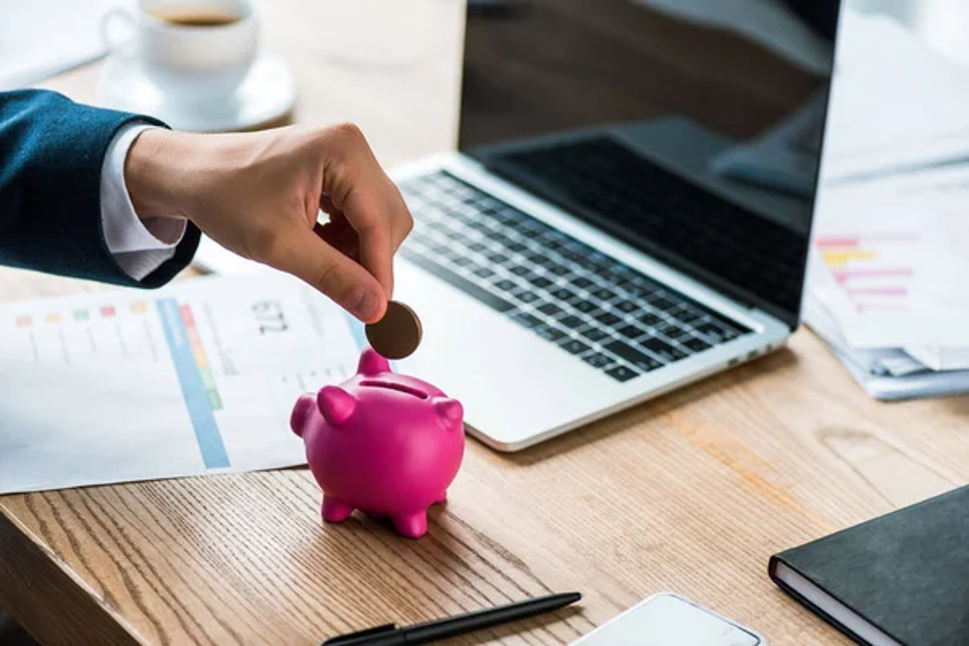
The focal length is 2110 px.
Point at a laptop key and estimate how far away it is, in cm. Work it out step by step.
Pixel: (457, 281)
Edges: (401, 249), (511, 309)
Size in pixels = √((511 - 401)² + (309 - 249)²) = 125 px
Physical size ≈ 7.1 cm
Distance = focal length · physical size / size in pixels = 2110 · 7.1 / 125 = 119.8 cm
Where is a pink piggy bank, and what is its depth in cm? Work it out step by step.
Pixel: (381, 444)
Edges: (317, 393), (444, 496)
Size in pixels = √((444 - 317)² + (496 - 393)²) = 164 px
Physical size ≈ 7.7 cm
Distance = focal length · physical size / size in pixels = 2110 · 7.7 / 164 = 99.1 cm
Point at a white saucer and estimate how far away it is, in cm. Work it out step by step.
Pixel: (210, 117)
Edges: (97, 92), (294, 100)
Size in pixels = √((294 - 97)² + (100 - 92)²) = 197 px
Physical size ≈ 13.0 cm
Distance = focal length · physical size / size in pixels = 2110 · 13.0 / 197 = 139.2 cm
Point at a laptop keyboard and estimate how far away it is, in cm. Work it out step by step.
Pixel: (556, 283)
Edges: (401, 189), (701, 351)
Size in pixels = √((701 - 401)² + (351 - 189)²) = 341 px
Physical size ≈ 19.5 cm
Distance = focal length · physical size / size in pixels = 2110 · 19.5 / 341 = 120.7 cm
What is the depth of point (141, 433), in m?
1.056
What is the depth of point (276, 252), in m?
1.003
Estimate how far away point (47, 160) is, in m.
1.084
